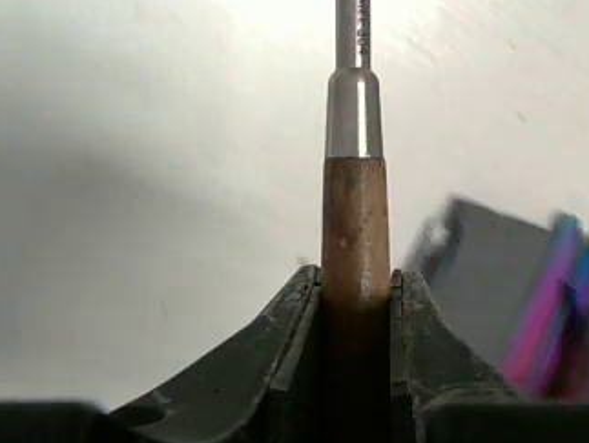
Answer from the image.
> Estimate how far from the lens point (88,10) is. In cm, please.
22.1
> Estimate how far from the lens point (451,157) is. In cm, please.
26.9
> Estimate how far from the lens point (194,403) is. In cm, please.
8.2
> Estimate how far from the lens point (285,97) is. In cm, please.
24.5
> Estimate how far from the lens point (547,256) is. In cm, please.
29.2
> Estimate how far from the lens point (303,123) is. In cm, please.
25.0
